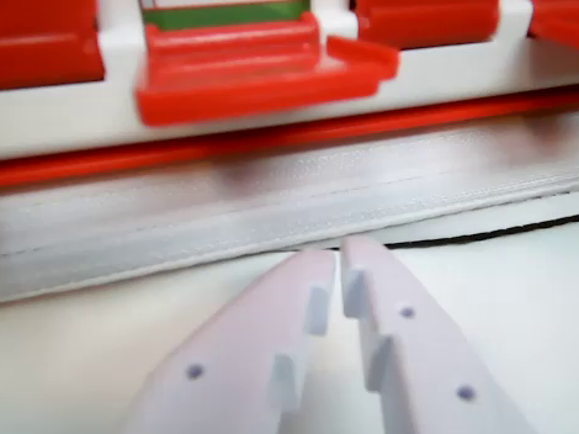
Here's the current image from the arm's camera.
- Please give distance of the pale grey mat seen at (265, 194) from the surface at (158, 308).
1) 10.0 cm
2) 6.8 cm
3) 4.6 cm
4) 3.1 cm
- 4
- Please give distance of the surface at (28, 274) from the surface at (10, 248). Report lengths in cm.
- 0.5 cm
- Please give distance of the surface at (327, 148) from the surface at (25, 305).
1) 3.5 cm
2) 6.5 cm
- 2
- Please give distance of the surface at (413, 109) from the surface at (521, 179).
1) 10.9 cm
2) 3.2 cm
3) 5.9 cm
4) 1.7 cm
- 2
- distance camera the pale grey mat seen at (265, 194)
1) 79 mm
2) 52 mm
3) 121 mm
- 1
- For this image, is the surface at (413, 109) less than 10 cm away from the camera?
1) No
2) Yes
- 2
